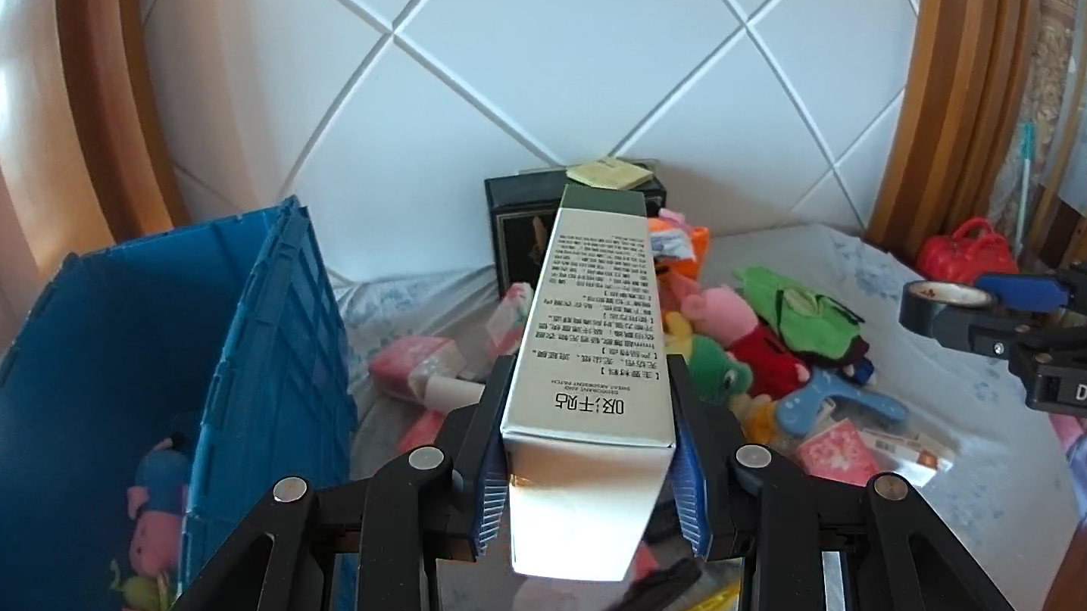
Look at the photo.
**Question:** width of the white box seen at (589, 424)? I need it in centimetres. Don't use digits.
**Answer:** Three centimetres.

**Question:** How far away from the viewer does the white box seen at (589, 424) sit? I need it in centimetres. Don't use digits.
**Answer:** Nine centimetres.

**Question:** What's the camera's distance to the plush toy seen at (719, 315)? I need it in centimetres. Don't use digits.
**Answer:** Fifty-nine centimetres.

